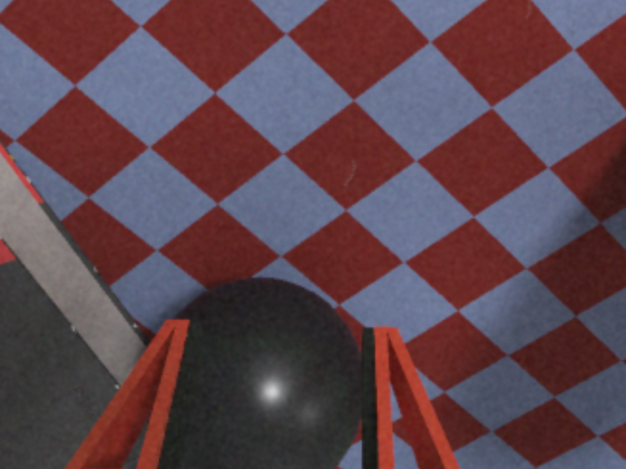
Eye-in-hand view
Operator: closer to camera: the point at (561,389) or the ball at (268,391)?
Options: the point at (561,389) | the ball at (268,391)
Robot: the ball at (268,391)
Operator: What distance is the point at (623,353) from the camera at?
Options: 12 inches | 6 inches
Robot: 12 inches
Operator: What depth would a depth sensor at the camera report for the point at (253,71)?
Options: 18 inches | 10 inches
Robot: 10 inches
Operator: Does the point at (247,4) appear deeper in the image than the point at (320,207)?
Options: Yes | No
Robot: No
